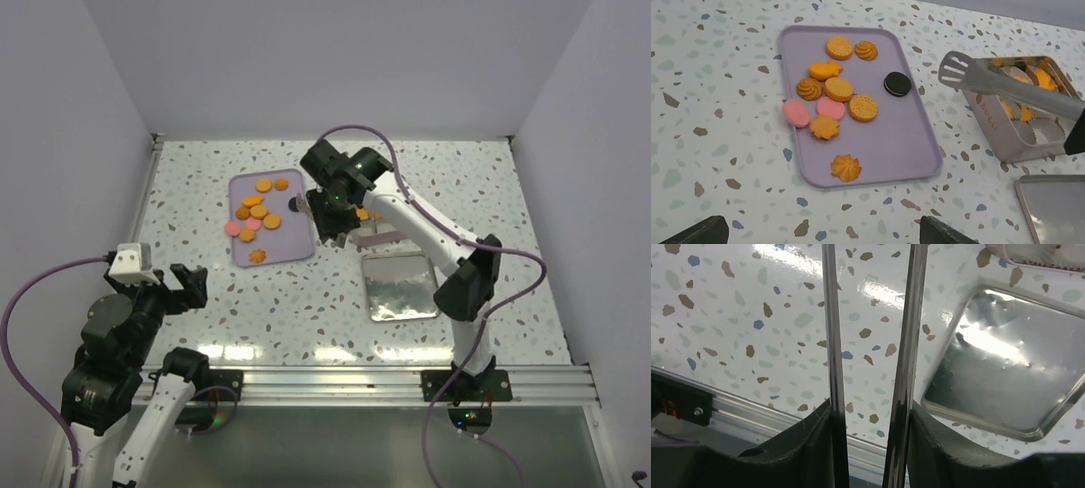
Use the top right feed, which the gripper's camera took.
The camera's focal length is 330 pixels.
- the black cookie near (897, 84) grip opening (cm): 4.6
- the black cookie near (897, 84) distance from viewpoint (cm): 56.2
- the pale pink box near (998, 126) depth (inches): 21.3
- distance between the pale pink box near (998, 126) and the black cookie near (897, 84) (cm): 18.0
